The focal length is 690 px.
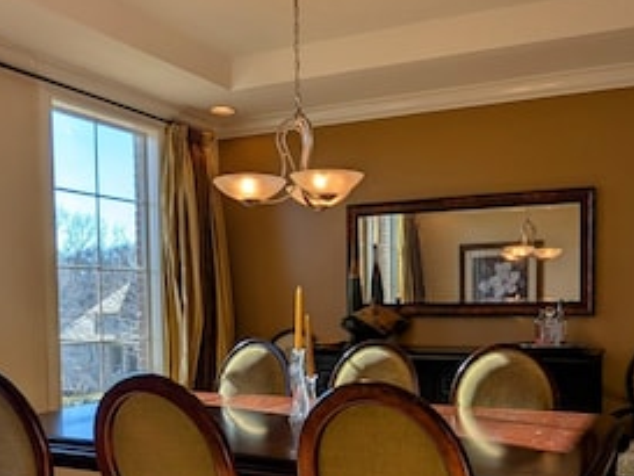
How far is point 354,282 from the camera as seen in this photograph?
14.7 ft

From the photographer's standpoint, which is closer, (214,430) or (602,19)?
(214,430)

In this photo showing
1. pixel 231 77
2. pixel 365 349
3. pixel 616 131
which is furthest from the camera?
pixel 231 77

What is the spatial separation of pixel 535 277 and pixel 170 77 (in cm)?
238

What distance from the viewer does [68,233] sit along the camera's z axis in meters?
4.19

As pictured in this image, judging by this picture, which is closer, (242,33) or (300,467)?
(300,467)

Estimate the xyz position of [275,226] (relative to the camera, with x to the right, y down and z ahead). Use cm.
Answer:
(-26, -6, 494)

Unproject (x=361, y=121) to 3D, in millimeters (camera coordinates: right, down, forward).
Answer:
(314, -734, 4625)

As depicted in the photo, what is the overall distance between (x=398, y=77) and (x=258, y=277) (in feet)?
5.75

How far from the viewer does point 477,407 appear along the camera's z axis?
268cm

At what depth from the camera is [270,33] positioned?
4.04 metres

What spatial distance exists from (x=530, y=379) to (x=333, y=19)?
2174mm

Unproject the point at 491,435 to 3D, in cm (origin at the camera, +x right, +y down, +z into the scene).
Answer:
(57, 64, 212)

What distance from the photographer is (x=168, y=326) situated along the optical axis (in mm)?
4570

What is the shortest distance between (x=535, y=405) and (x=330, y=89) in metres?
2.43

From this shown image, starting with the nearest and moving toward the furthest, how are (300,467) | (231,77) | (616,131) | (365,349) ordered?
1. (300,467)
2. (365,349)
3. (616,131)
4. (231,77)

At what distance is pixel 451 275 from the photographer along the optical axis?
4183 mm

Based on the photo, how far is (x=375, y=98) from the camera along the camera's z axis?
4466 millimetres

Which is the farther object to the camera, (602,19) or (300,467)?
(602,19)

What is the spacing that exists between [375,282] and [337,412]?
2842 millimetres

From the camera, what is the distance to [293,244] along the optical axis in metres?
4.86

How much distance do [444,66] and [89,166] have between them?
2.15 m

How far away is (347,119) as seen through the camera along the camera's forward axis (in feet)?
15.3
